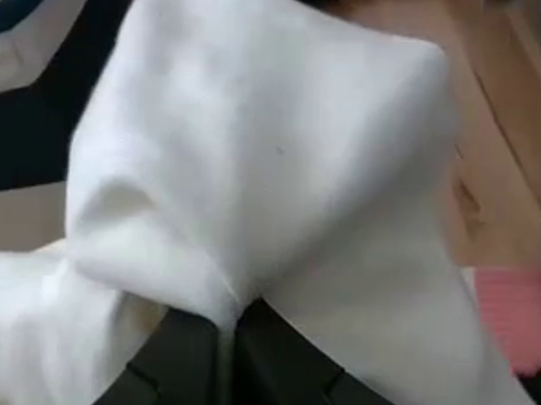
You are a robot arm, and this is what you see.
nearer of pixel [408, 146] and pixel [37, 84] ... pixel [408, 146]
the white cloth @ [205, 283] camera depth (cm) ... 9.7
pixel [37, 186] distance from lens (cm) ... 29.5
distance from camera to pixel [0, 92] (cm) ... 23.7
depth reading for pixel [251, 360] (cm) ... 7.9
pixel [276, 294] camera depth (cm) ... 10.8
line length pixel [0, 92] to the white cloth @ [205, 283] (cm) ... 18.4
